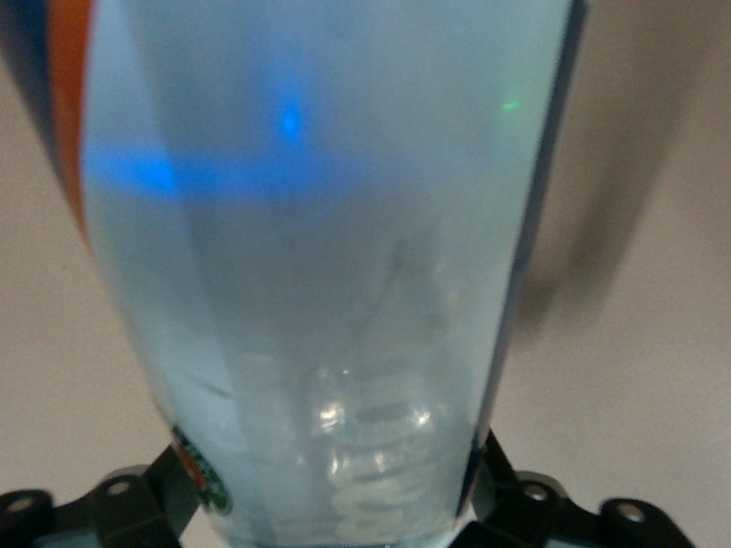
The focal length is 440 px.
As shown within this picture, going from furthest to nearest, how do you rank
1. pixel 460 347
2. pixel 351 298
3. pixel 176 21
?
pixel 460 347, pixel 351 298, pixel 176 21

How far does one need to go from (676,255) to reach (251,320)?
4.84 inches

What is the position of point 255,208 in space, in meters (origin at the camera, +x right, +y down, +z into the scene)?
(-0.025, -0.015, 0.097)

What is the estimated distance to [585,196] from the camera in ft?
0.391

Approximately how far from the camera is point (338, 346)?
0.360 feet

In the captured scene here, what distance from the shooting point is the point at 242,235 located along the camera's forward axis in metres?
0.099

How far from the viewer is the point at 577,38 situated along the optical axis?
0.315 feet

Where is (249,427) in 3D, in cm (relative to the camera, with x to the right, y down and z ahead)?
(-3.1, 3.9, 11.5)

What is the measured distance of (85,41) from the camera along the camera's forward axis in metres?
0.088

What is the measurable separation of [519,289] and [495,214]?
35 mm

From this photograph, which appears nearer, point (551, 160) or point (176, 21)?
point (176, 21)

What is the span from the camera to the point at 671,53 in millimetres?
99

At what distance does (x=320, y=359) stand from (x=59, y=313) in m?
0.097

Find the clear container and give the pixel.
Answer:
(331, 284)

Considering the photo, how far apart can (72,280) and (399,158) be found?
0.361 ft

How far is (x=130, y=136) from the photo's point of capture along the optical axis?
9.5 cm

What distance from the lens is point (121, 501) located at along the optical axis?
0.327 ft

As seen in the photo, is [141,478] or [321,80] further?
[141,478]
